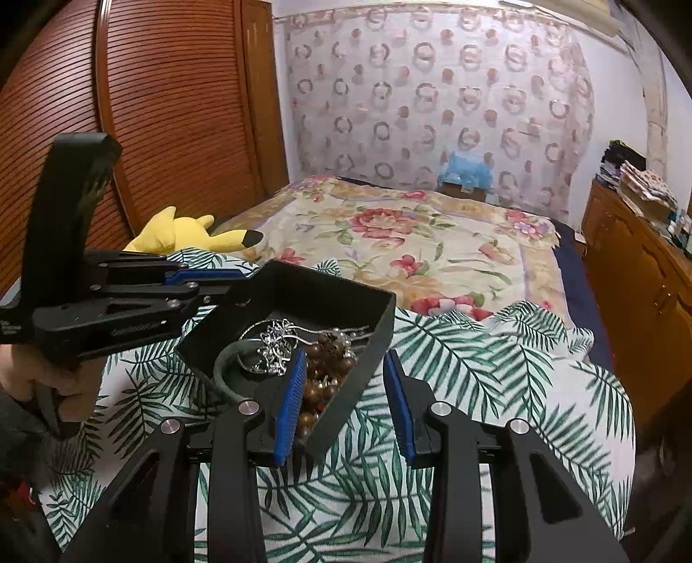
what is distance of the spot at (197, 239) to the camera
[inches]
26 in.
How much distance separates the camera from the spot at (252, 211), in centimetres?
108 cm.
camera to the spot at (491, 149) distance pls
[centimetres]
144 cm.
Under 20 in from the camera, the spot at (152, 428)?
Yes.
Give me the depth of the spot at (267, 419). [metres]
0.08 m.
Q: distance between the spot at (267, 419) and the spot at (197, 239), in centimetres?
73 cm.
